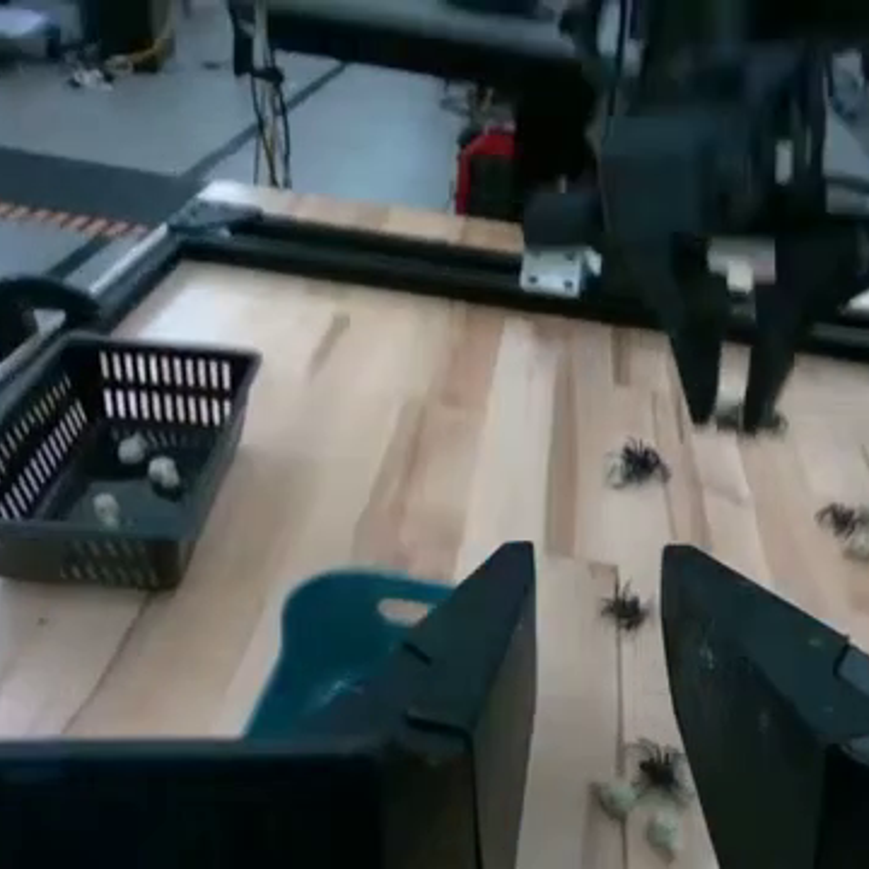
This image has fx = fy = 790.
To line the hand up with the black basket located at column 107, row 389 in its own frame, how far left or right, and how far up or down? The gripper should go 25.9 cm to the left and 7.1 cm down.
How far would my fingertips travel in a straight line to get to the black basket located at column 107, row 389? approx 43.3 cm
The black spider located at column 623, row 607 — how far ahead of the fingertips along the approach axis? 25.7 cm more.
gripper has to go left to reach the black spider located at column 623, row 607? No
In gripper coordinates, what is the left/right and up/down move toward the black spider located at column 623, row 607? The in-plane displacement from the gripper axis to the black spider located at column 623, row 607 amounts to 3.7 cm to the right and 16.4 cm down.
